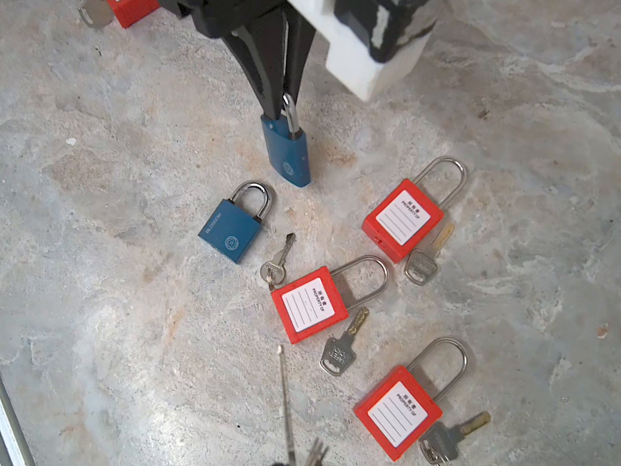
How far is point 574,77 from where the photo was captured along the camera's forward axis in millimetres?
335

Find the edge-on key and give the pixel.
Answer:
(287, 408)

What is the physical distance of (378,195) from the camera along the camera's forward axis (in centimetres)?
30.9

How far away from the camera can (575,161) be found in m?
0.315

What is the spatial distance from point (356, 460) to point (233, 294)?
14.5 centimetres

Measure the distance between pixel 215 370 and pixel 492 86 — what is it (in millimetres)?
312

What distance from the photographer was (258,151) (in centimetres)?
32.0

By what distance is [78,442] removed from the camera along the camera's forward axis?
0.259 m

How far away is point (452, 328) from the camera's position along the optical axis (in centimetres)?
28.0

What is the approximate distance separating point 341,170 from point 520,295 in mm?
163

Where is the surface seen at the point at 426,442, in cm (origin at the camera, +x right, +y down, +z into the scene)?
(8.1, 13.9, 25.7)

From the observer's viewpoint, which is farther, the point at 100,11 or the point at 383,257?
the point at 100,11

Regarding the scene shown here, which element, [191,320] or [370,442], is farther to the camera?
[191,320]

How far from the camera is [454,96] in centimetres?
33.2

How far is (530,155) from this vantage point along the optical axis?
1.040 ft

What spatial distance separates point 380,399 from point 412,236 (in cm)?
11.0

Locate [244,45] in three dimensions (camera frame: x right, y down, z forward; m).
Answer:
(-0.037, -0.095, 0.214)

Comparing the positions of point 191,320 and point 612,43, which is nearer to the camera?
point 191,320
